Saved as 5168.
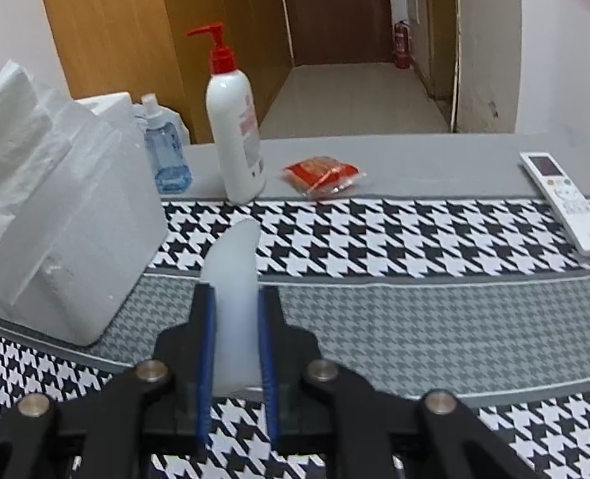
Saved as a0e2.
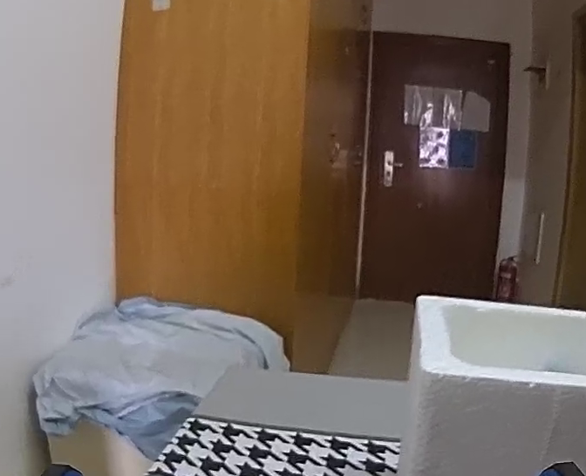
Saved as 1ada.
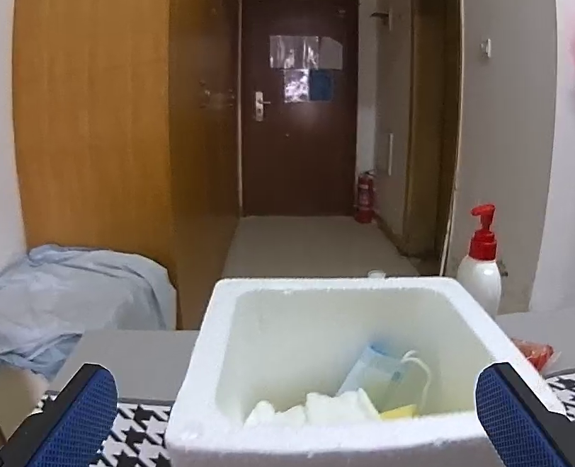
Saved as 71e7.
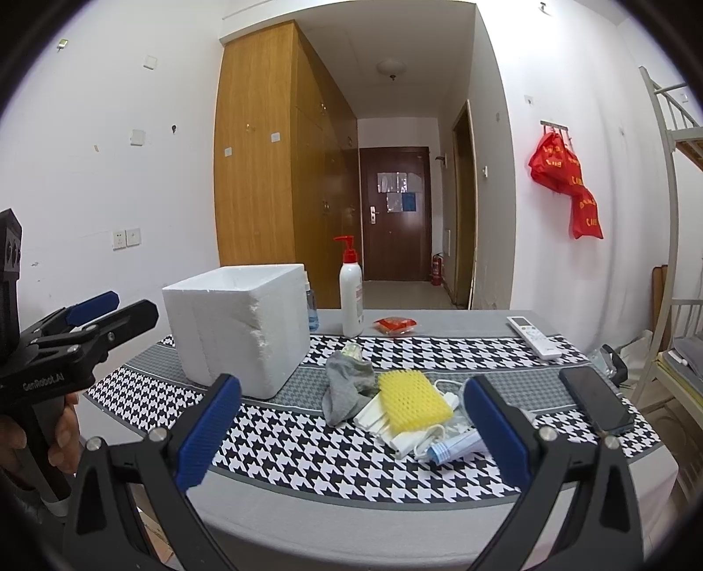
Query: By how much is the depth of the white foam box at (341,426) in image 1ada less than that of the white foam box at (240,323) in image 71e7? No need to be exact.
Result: 15 centimeters.
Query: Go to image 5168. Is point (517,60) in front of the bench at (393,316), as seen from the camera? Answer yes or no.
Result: No.
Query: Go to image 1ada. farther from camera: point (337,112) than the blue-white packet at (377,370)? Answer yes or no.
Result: Yes.
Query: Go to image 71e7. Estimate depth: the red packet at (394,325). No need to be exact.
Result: 53 centimeters.
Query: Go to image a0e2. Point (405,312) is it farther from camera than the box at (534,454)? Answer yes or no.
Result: Yes.
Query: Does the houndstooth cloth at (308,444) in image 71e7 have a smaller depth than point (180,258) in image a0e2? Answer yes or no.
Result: Yes.
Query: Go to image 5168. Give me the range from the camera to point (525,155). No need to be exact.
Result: 43 centimeters.
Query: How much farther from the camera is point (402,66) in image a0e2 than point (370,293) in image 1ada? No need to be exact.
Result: 352 centimeters.
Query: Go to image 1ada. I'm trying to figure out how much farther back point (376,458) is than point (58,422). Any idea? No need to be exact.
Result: 7 centimeters.
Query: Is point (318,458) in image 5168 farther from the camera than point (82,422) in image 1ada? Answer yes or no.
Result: Yes.
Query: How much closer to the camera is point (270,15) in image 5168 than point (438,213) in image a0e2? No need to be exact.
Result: 113 centimeters.
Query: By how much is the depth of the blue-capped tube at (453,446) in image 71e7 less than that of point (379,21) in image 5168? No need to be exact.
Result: 304 centimeters.
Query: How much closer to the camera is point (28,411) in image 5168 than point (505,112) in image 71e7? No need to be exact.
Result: 99 centimeters.
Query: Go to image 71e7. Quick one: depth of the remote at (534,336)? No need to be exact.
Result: 44 centimeters.
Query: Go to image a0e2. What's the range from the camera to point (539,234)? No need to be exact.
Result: 325 centimeters.
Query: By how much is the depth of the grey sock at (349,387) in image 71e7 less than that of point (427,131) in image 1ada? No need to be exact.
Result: 237 centimeters.
